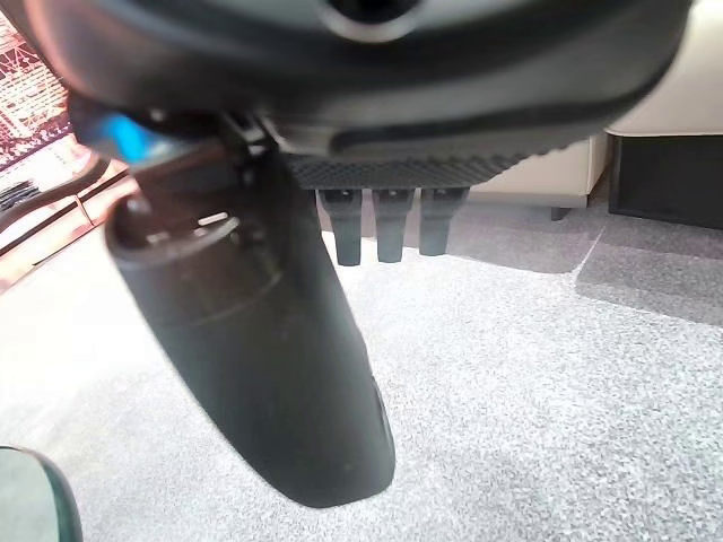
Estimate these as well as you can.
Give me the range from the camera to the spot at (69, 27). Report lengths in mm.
Maybe 43mm.

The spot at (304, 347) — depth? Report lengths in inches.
The camera is 3in from the spot at (304, 347).

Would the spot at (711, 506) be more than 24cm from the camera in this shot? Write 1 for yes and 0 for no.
1

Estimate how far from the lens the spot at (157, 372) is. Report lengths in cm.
I'd estimate 86cm.

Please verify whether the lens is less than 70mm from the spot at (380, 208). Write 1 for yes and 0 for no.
0

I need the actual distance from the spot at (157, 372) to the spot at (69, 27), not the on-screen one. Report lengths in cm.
Close to 98cm.

